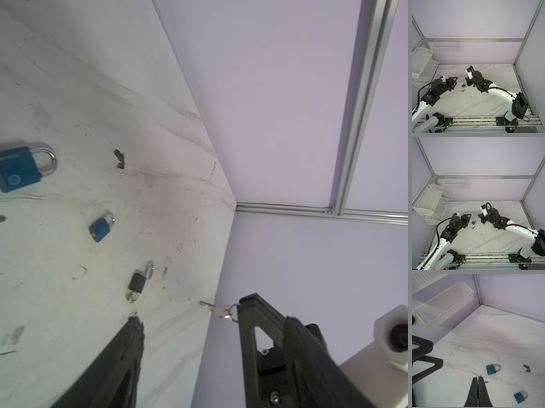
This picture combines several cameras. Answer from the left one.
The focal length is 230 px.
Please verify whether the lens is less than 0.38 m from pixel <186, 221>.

No

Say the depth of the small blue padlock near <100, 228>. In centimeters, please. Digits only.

34.9

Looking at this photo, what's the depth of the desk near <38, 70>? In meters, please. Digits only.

0.272

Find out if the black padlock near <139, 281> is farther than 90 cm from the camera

No

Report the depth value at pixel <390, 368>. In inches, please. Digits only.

5.9

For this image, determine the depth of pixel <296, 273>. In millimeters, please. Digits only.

806

